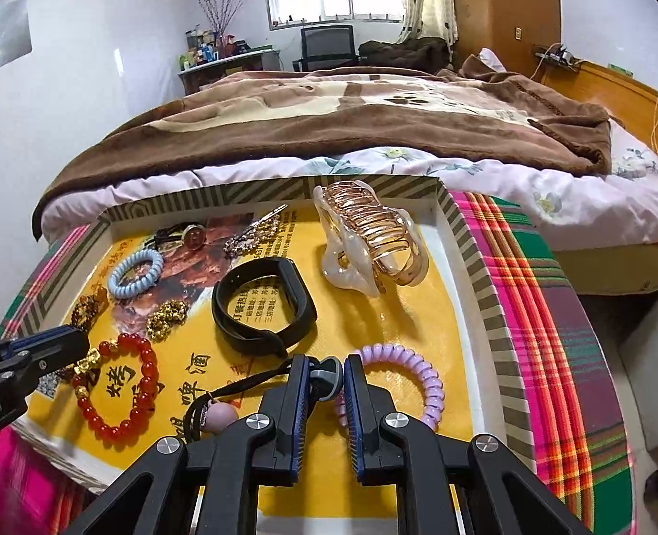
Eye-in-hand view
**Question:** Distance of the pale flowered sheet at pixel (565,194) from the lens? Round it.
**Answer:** That's 0.39 meters.

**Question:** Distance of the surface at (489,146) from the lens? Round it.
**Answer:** That's 0.51 meters.

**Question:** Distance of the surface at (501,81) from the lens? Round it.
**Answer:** That's 1.14 meters.

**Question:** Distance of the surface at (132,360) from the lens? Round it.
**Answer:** That's 0.14 meters.

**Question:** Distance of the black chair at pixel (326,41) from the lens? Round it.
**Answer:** That's 1.89 meters.

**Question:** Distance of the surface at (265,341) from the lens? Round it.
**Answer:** That's 0.14 meters.

